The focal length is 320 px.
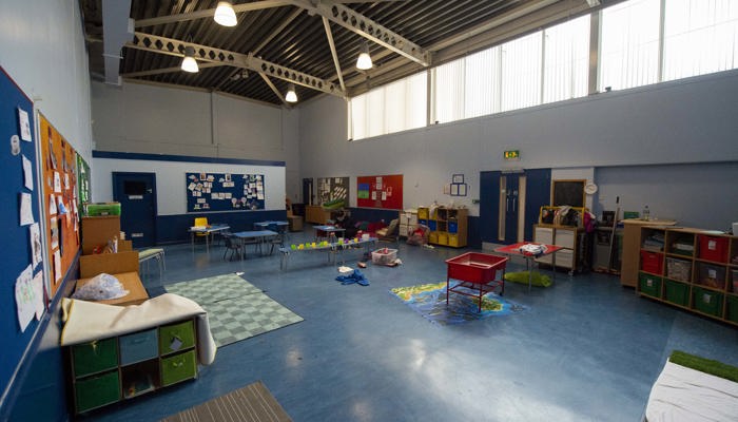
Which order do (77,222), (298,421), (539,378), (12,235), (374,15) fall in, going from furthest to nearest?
(374,15)
(77,222)
(539,378)
(298,421)
(12,235)

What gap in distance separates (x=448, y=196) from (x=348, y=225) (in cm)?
303

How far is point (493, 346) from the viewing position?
3.43 m

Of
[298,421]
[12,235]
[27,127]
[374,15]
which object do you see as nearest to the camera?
[12,235]

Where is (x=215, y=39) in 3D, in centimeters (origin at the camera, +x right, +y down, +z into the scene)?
(-414, -463, 854)

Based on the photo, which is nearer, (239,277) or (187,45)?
(239,277)

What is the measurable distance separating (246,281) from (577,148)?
7143mm

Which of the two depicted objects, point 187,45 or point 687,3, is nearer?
point 687,3

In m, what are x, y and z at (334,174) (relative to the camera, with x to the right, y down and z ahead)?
(-1.46, -1.55, 13.48)

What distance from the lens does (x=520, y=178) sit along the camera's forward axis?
766 cm

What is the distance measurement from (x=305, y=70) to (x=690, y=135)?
1000cm

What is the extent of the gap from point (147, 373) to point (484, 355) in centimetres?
319

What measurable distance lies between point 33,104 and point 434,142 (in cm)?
863

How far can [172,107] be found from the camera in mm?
11867

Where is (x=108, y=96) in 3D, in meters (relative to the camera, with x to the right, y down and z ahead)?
(-8.82, -3.87, 10.69)

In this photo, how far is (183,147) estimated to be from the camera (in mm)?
12211

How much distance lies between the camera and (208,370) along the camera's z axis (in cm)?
299

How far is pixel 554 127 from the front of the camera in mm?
6914

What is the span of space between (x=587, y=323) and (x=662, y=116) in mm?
4206

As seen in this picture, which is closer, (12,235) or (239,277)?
(12,235)

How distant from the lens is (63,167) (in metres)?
2.98

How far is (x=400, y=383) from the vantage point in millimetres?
2777

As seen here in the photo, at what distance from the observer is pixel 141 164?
8.93 metres
